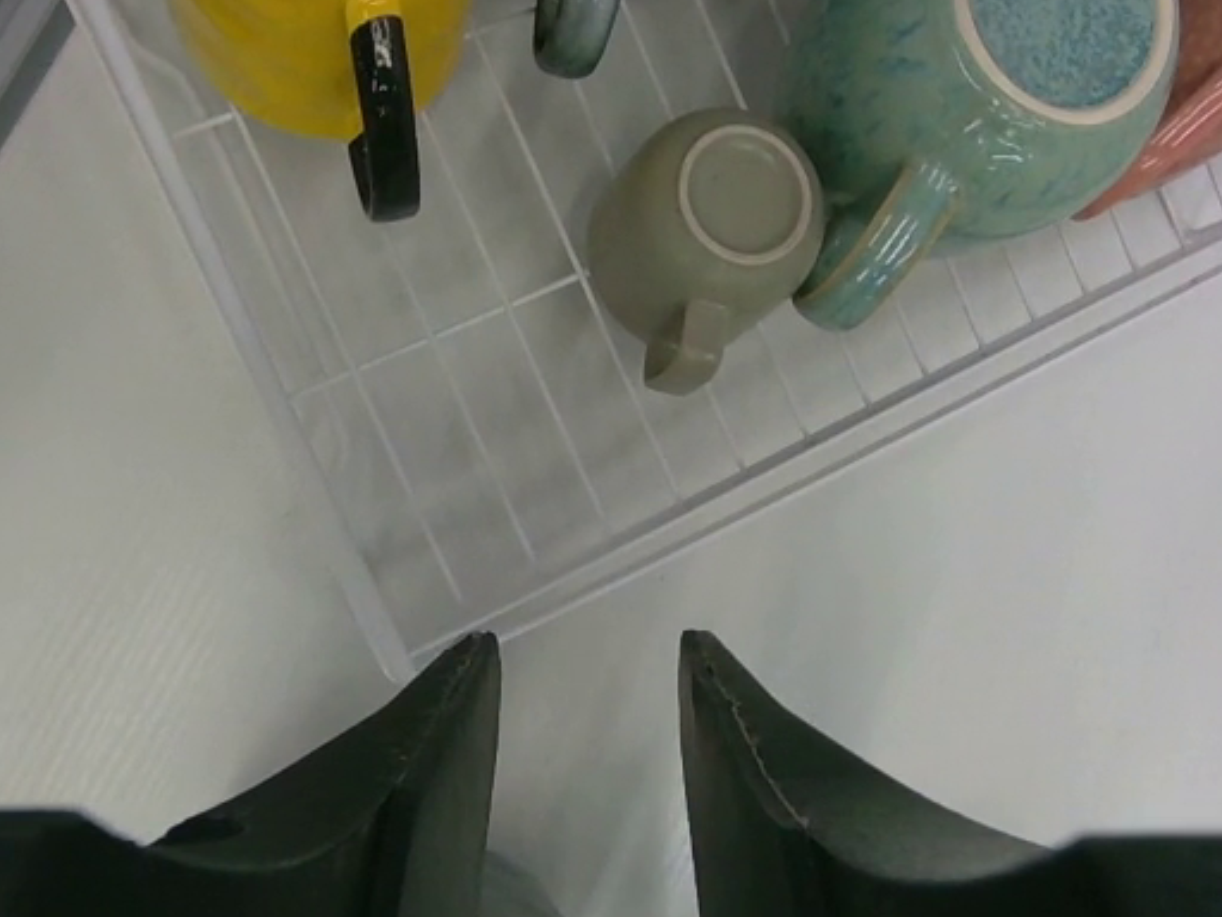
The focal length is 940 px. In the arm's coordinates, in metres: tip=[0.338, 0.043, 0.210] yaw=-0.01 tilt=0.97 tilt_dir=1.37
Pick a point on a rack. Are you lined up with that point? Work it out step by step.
Rack: at (449, 414)
Going straight down, the gripper lands at: (451, 627)
Offset right in the image ≈ -0.002 m
Offset up in the image ≈ 0.076 m
Image right, in the arm's axes = (cos(yaw), sin(yaw)) = (cos(-0.01), sin(-0.01)) = (1.000, -0.010)
Image up, in the arm's axes = (-sin(yaw), cos(yaw)) = (0.010, 1.000)
Move = offset right · image right + offset up · image up = -0.002 · (1.000, -0.010) + 0.076 · (0.010, 1.000) = (-0.001, 0.076) m
Target = tip + move = (0.338, 0.043) + (-0.001, 0.076) = (0.337, 0.119) m
Distance to move = √((-0.001)² + 0.076²) = 0.076 m
Lined up (within 0.02 m)? 0.076 ≥ 0.02, so no
